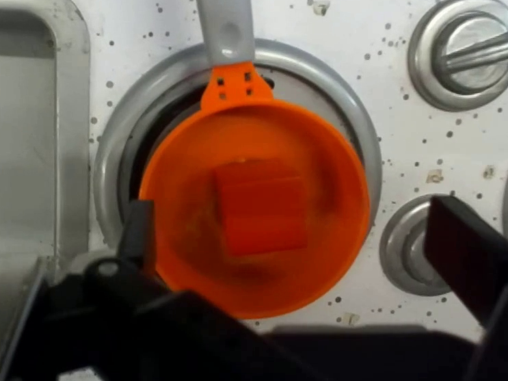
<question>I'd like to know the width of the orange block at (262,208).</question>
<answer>34 mm</answer>
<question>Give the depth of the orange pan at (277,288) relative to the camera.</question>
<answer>That's 206 mm.</answer>
